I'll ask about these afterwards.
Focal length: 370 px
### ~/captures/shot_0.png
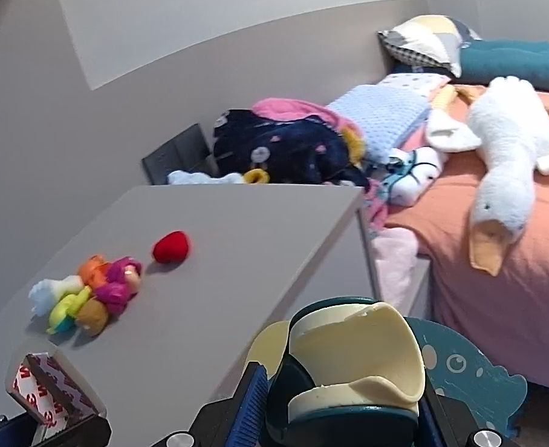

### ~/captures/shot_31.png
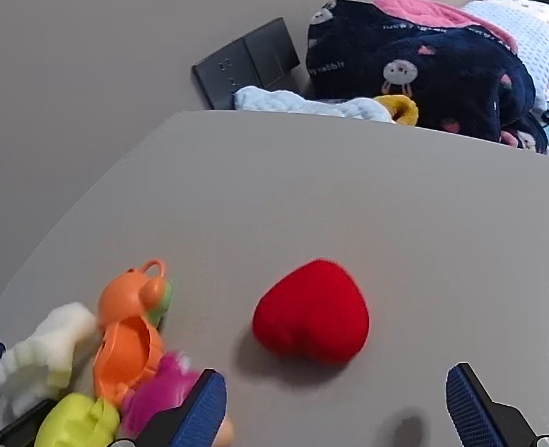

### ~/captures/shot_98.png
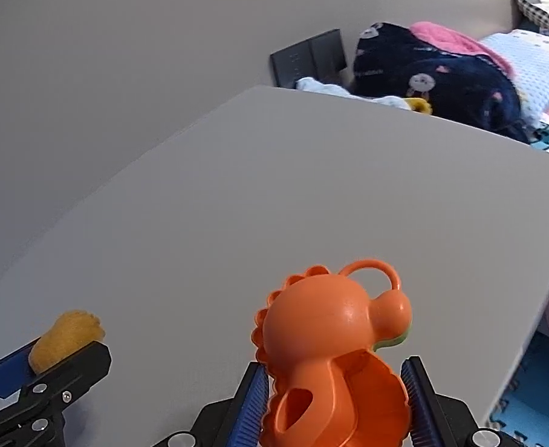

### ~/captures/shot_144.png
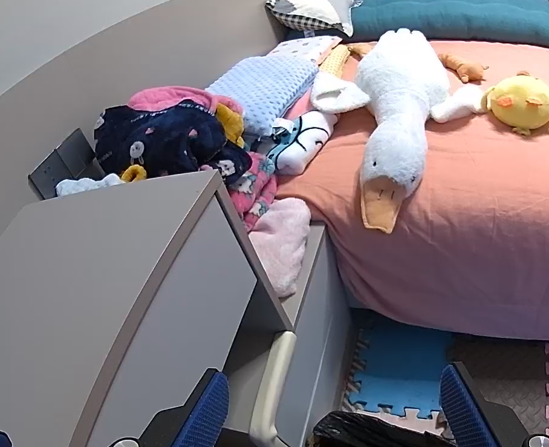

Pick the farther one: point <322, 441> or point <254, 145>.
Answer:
Point <254, 145>.
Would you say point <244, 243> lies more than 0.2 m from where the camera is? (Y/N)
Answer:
Y.
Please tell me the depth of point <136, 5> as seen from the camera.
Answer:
Roughly 0.870 m from the viewpoint.
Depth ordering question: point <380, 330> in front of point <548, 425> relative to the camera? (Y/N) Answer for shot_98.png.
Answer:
Y.
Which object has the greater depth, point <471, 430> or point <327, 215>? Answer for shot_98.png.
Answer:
Looks like point <327, 215>.
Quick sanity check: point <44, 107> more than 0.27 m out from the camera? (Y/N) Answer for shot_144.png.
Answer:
Y.
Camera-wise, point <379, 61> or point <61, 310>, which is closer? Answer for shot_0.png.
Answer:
point <61, 310>
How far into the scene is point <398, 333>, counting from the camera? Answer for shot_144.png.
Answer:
It's roughly 0.989 m from the lens.
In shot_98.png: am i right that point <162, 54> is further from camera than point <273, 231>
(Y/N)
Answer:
Y.
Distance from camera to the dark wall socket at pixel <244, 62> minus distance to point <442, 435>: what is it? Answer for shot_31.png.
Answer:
Estimated 0.371 m.
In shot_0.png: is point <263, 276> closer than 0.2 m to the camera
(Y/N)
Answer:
N.
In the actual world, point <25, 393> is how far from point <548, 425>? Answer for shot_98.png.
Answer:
Estimated: 1.034 m.
